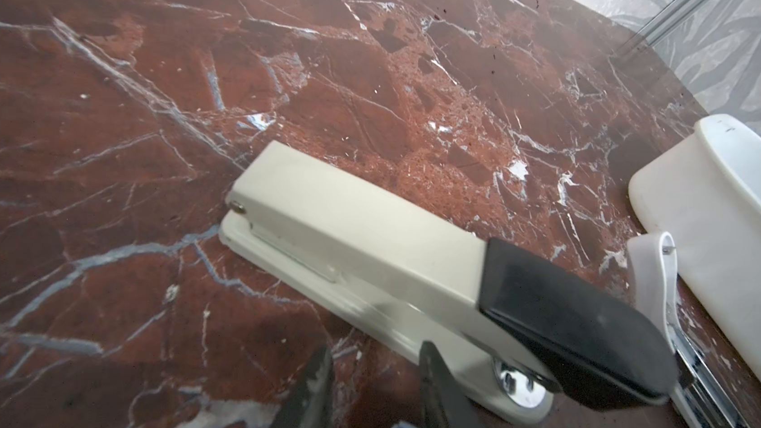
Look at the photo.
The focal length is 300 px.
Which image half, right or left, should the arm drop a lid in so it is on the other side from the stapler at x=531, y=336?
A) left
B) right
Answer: A
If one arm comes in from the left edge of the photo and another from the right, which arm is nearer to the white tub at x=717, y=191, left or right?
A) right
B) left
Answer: A
